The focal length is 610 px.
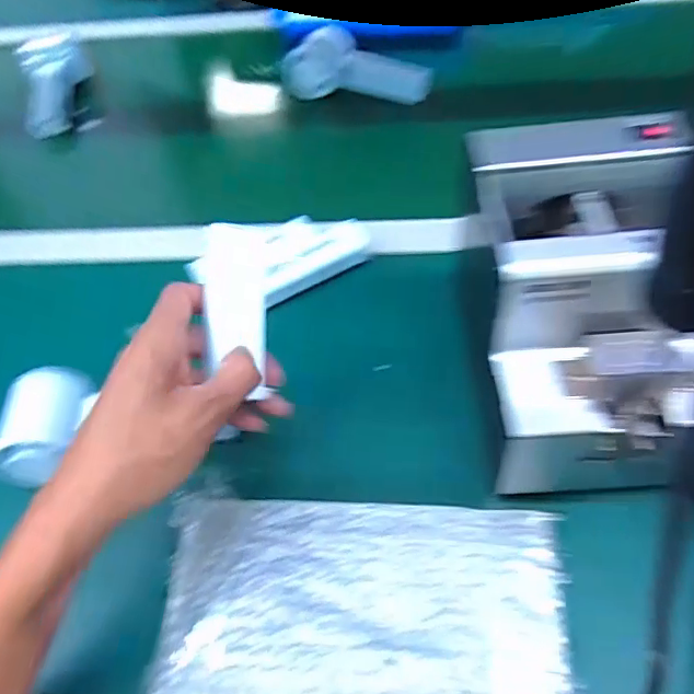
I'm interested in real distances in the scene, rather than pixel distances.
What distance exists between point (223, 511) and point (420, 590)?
132mm

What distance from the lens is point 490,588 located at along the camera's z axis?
35.1cm

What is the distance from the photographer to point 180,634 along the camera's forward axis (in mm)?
348

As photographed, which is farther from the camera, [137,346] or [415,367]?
[415,367]

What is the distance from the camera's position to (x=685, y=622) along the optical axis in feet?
1.083

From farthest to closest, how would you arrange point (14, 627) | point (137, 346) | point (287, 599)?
point (287, 599), point (137, 346), point (14, 627)

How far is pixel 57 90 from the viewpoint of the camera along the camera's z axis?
2.344ft

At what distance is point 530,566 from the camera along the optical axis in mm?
357

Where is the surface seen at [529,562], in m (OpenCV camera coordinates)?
(0.107, 0.126, 0.359)

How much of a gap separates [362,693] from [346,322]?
0.879 ft

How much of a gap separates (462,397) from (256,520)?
0.616 ft

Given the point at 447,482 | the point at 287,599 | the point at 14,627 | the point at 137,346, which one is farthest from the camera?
the point at 447,482

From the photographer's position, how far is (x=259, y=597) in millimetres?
357

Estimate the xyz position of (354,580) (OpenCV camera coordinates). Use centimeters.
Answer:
(0.4, 13.7, 36.0)

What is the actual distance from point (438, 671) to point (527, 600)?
0.212ft

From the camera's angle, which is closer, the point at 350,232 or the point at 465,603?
the point at 465,603

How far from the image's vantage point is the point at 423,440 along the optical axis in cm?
47.3

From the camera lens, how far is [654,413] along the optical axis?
1.065 ft

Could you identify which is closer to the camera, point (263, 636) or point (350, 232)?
point (263, 636)

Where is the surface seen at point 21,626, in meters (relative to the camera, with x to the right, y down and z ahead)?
(-0.146, 0.125, 0.274)

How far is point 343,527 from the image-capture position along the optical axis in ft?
1.263

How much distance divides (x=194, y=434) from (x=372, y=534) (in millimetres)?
141

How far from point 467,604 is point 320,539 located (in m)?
0.095
